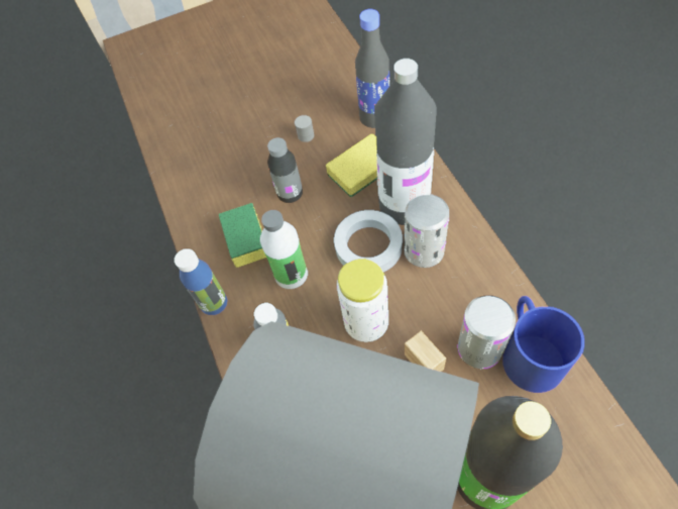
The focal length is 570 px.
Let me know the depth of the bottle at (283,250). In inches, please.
Roughly 33.5 inches.
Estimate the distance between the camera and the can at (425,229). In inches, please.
Roughly 33.4 inches.
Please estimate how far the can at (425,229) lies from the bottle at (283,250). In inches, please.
Roughly 8.4 inches.
